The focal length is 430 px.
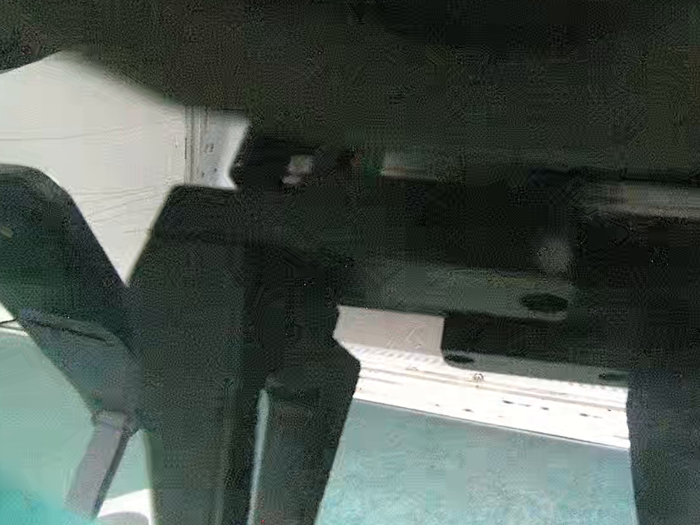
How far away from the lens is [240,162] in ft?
0.233

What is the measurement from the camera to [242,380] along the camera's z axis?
71 mm

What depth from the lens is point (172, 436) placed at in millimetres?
74

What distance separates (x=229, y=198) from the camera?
70 mm
